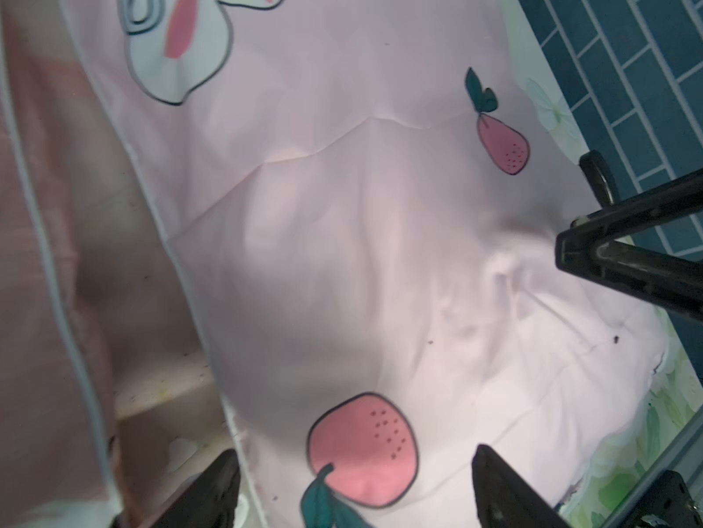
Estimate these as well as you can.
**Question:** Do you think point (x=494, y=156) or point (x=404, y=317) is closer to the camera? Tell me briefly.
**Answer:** Point (x=404, y=317) is closer to the camera.

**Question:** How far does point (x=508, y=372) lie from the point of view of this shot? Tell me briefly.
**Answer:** Around 15.2 cm.

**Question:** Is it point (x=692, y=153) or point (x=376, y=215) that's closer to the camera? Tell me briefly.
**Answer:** Point (x=376, y=215), it seems.

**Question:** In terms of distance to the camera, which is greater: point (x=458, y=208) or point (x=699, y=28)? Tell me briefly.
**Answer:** Point (x=699, y=28).

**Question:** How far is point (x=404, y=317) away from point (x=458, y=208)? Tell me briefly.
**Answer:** Somewhere around 6.4 cm.

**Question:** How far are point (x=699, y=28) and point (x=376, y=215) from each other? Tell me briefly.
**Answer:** Estimated: 55.7 cm.

